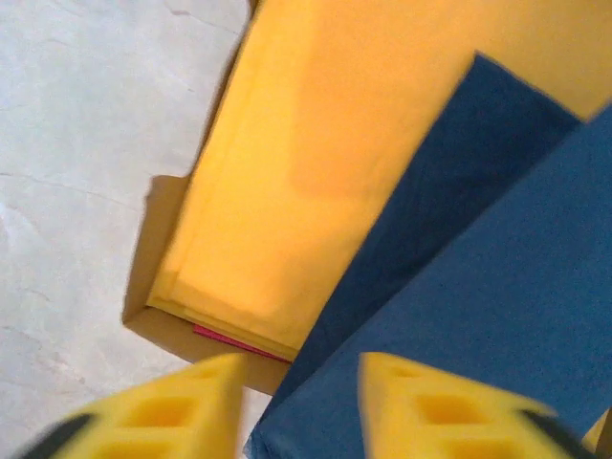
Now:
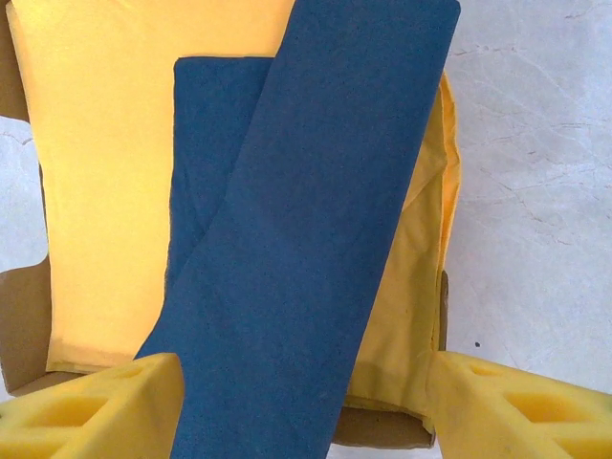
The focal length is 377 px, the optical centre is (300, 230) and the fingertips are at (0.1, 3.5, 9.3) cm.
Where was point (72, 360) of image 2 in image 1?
[184, 302]
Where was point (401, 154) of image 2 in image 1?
out of view
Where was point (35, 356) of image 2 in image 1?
[146, 284]
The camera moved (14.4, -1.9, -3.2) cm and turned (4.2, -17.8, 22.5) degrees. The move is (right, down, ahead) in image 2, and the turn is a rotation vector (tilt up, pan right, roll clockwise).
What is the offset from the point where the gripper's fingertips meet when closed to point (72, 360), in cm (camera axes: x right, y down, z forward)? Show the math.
In image 1: (184, 302)
Lens distortion: small
Without the rotation = (184, 302) rotated by (-4.2, 17.8, -22.5) degrees = (341, 344)
Disparity in x = 341 - 72 = 269 px
Pixels from centre = 341 - 300 = 41 px
Depth = (focal length * move right - pixels from centre * move ahead) / disparity = (377 * 14.4 - 41 * (-3.2)) / 269 = (5428.8 - (-131.2)) / 269 = 5560 / 269 = 20.7 cm
Right of the camera ~ -12.7 cm
Down from the camera ~ 7.2 cm
From the fingertips = (right, down, depth) - fingertips = (-12.7, 7.2, 20.7) - (0.1, 3.5, 9.3) = (-12.8, 3.7, 11.4) cm
Is that point where the fingertips would close? no
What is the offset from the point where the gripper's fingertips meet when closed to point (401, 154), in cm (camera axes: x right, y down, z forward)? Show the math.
In image 1: out of view, so can't triangulate
Estimated depth ~ 13.6 cm
Right of the camera = (x - centre x) * depth / focal length = (401 - 300) * 13.6 / 377 = 3.6 cm
Down from the camera = (y - centre y) * depth / focal length = (154 - 230) * 13.6 / 377 = -2.7 cm
From the fingertips = (right, down, depth) - fingertips = (3.6, -2.7, 13.6) - (0.1, 3.5, 9.3) = (3.5, -6.2, 4.3) cm
Is that point where the fingertips would close? no
